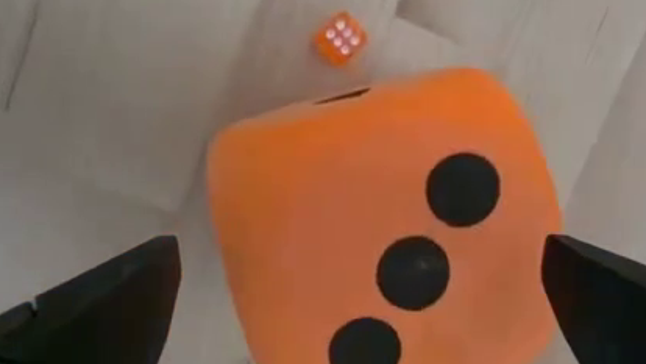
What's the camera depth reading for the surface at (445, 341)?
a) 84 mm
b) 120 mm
b

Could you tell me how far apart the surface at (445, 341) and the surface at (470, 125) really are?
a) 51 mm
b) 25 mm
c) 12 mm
a

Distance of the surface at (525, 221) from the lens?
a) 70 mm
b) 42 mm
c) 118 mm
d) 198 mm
c

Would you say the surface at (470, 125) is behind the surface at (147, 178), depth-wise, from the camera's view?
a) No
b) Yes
a

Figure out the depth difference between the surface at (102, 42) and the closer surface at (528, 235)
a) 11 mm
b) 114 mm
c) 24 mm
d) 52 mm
d

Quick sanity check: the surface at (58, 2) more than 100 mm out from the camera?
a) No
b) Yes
b

